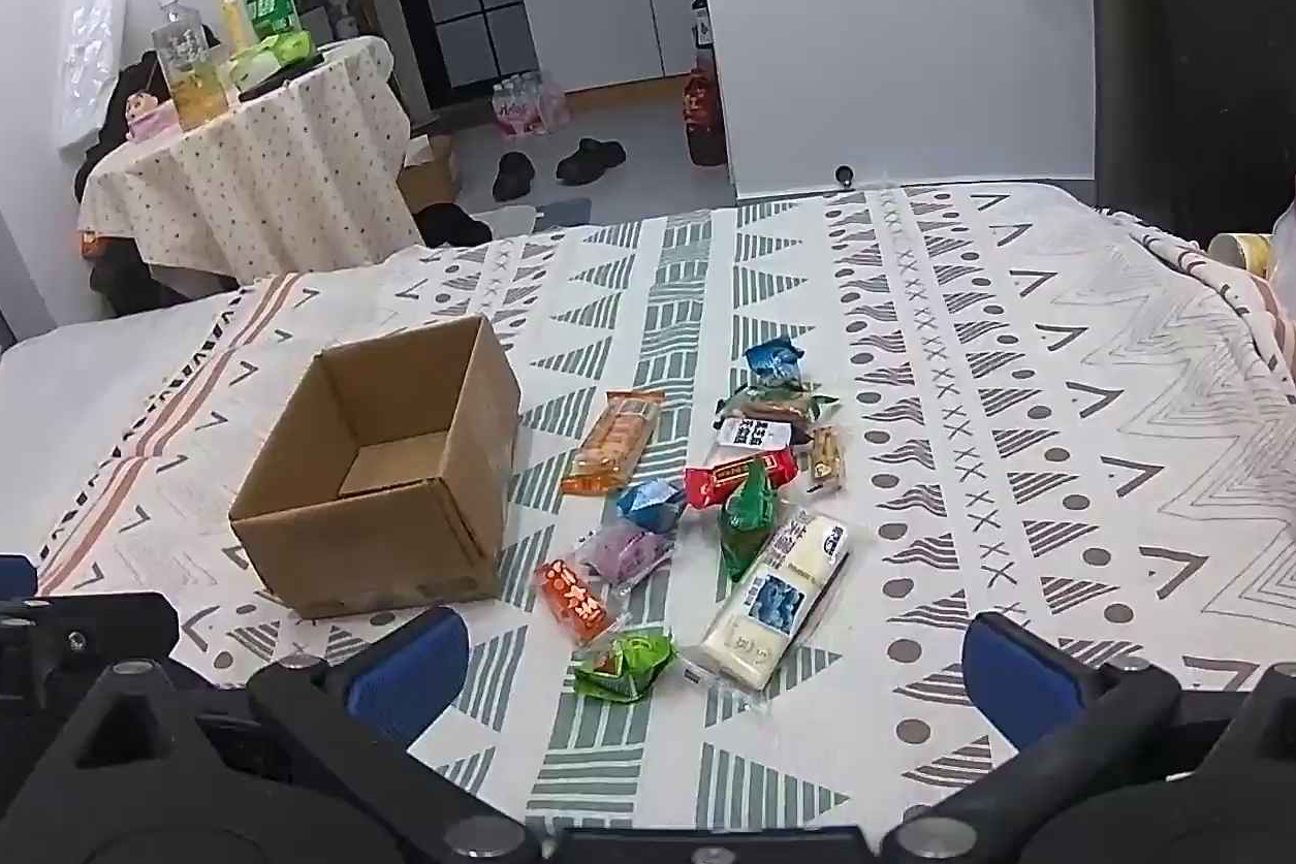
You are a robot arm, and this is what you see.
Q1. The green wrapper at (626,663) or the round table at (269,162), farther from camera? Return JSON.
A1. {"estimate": "round table"}

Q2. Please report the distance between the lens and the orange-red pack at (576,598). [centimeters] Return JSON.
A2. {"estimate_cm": 43.6}

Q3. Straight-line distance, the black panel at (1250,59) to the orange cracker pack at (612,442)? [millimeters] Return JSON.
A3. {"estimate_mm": 777}

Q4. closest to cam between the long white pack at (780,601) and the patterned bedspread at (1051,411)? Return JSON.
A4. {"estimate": "long white pack"}

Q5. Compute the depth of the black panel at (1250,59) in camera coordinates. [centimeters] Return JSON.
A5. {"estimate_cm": 61.3}

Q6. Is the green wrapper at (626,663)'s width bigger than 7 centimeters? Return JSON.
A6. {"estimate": false}

